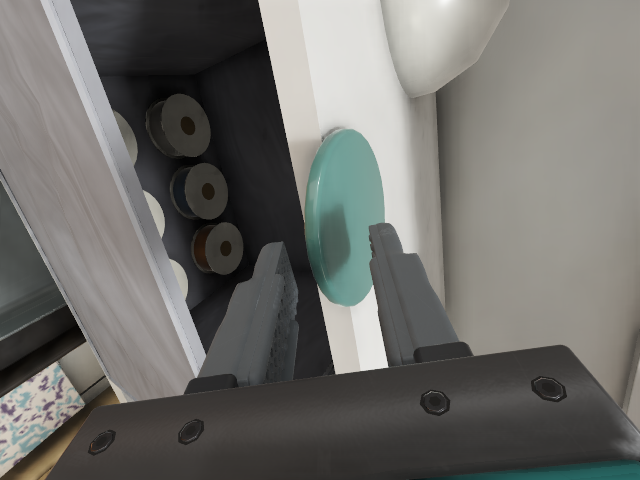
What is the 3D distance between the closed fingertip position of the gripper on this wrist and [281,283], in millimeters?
38

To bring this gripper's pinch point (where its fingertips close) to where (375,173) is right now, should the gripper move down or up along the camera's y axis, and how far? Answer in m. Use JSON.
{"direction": "up", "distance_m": 0.050}

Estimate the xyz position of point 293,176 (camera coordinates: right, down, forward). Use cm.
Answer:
(-4.0, -9.7, 51.5)

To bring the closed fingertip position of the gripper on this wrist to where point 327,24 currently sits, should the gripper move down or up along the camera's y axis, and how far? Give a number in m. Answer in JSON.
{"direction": "up", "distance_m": 0.113}

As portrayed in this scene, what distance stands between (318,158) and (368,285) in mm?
85

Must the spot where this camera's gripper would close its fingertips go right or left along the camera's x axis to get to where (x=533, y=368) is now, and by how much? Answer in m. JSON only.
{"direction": "right", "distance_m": 0.031}

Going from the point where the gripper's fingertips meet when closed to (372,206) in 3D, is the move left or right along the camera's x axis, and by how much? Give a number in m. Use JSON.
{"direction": "right", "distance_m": 0.026}

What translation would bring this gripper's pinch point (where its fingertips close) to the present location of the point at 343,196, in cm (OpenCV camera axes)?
(0.6, -3.0, 1.2)

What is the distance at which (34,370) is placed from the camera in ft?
1.284

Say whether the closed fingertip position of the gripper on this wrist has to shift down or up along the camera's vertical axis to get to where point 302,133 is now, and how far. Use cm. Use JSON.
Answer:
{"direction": "up", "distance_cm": 6.1}

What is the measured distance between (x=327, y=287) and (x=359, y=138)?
0.083 meters

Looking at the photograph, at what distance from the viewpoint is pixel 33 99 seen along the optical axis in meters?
0.206

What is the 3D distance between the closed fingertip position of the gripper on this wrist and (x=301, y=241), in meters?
0.407

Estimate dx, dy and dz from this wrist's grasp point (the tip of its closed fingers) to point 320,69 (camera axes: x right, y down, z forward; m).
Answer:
(-0.005, -0.089, 0.005)

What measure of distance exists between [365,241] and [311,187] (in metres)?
0.061

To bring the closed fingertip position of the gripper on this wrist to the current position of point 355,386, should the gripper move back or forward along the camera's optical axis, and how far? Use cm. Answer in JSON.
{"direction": "back", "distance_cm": 9.1}

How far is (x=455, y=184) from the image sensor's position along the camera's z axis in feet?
1.521

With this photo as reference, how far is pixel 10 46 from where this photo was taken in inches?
7.53

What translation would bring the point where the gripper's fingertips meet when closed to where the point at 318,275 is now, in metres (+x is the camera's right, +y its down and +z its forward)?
(-0.006, 0.007, -0.001)

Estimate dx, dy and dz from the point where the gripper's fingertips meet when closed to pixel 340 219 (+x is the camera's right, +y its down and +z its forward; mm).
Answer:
(5, -19, 10)
